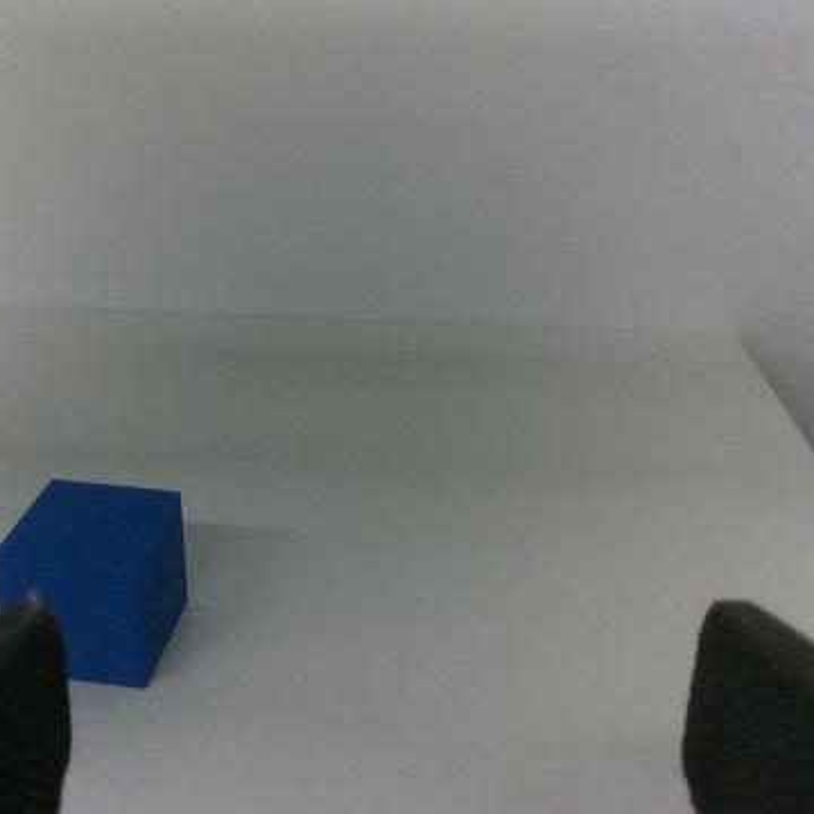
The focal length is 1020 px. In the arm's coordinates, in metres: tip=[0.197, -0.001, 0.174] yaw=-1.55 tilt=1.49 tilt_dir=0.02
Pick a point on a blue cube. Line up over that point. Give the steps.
Blue cube: pixel (91, 550)
Going straight down, the gripper lands: below the image
Offset right in the image: about -0.084 m
Offset up in the image: about 0.199 m
Image right, in the arm's axes = (cos(yaw), sin(yaw)) = (cos(-1.55), sin(-1.55)) = (0.021, -1.000)
Image up, in the arm's axes = (-sin(yaw), cos(yaw)) = (1.000, 0.021)
Move = offset right * image right + offset up * image up = -0.084 * (0.021, -1.000) + 0.199 * (1.000, 0.021) = (0.197, 0.088) m
Target = tip + move = (0.197, -0.001) + (0.197, 0.088) = (0.394, 0.087) m
Distance to move = sqrt(0.197^2 + 0.088^2) = 0.216 m
Lined up before moving (within 0.02 m)? 0.216 >= 0.02, so no
